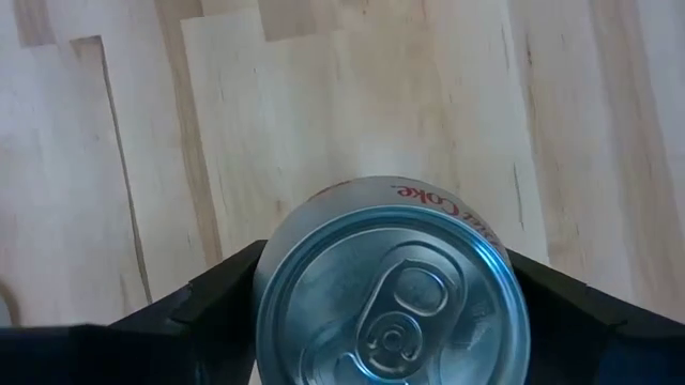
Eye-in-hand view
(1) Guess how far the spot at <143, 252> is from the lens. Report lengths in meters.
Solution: Estimated at 0.183 meters.
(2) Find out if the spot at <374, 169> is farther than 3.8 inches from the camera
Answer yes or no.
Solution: Yes.
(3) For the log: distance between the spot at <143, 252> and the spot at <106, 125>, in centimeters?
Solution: It comes to 7.1 centimeters.
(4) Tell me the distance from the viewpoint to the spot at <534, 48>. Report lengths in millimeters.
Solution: 185 millimeters or so.
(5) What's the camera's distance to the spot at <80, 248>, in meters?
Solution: It's about 0.183 meters away.
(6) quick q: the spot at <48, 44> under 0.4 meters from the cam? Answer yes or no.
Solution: Yes.
